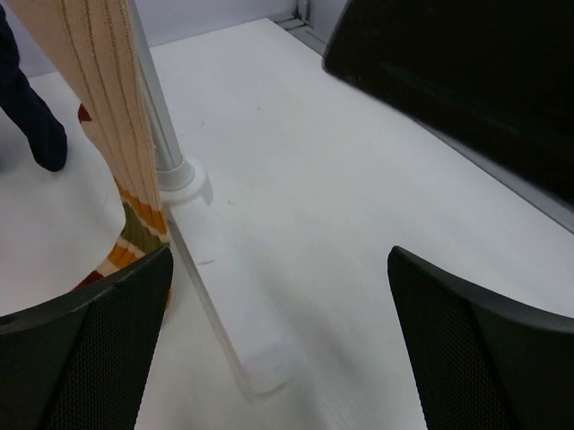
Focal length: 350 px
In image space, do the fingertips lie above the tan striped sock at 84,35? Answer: No.
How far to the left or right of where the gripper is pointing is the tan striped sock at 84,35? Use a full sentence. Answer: Measured left/right from the fingertips, the tan striped sock at 84,35 sits 3.2 in to the left.
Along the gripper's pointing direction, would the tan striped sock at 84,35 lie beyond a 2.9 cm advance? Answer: Yes
